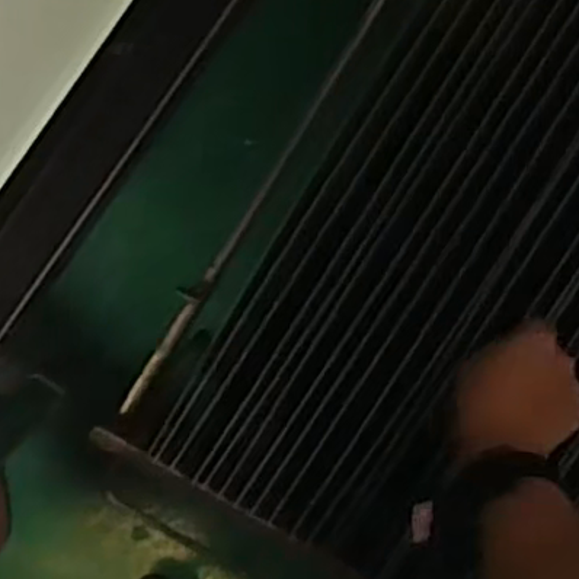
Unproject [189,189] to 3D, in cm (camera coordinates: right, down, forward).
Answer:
(-10.6, -10.8, 97.6)

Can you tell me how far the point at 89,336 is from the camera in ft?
3.256

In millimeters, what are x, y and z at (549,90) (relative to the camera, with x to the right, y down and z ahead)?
(194, -148, 662)

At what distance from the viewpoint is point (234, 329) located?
0.713m

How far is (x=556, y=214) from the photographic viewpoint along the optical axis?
0.678 m

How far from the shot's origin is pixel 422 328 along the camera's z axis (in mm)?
698

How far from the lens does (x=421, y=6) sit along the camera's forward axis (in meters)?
0.654

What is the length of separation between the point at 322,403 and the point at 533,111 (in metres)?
0.274

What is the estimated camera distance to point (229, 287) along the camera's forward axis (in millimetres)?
729

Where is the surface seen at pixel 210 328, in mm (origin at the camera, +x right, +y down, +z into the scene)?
(-62, 29, 729)

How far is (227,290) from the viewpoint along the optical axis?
72.9cm

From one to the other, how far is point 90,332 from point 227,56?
1.074 feet

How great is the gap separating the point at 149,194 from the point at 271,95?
0.167 meters

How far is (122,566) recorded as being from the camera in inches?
40.45

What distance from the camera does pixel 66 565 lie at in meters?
1.023

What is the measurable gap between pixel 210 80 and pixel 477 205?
1.262 feet

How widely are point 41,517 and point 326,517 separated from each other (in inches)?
16.29
